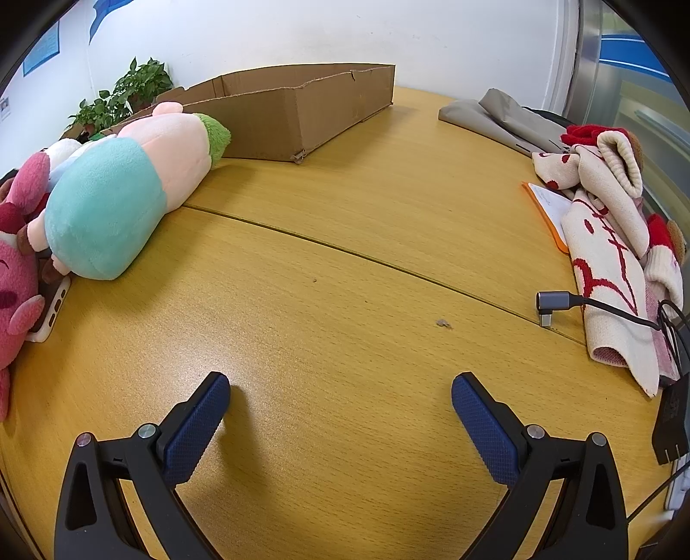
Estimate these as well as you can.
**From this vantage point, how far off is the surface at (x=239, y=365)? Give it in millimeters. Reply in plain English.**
The surface at (x=239, y=365) sits 122 mm from the camera.

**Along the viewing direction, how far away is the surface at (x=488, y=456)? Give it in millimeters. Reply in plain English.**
In camera coordinates, the surface at (x=488, y=456) has a depth of 66 mm.

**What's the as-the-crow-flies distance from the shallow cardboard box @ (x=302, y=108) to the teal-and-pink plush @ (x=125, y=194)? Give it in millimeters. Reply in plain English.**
distance from the shallow cardboard box @ (x=302, y=108) to the teal-and-pink plush @ (x=125, y=194) is roughly 167 mm

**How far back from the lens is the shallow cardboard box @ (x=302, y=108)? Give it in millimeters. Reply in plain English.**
The shallow cardboard box @ (x=302, y=108) is at a depth of 195 mm.

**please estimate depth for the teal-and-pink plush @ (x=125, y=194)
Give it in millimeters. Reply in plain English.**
Looking through the camera, the teal-and-pink plush @ (x=125, y=194) is about 126 mm away.

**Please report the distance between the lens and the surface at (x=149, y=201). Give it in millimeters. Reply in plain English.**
The image puts the surface at (x=149, y=201) at a depth of 150 mm.

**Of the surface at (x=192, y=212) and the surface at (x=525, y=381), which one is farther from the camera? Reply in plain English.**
Ranking the surface at (x=525, y=381) and the surface at (x=192, y=212) by depth, the farther comes out as the surface at (x=192, y=212).

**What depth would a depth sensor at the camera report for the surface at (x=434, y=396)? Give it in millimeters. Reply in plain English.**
Looking through the camera, the surface at (x=434, y=396) is about 110 mm away.

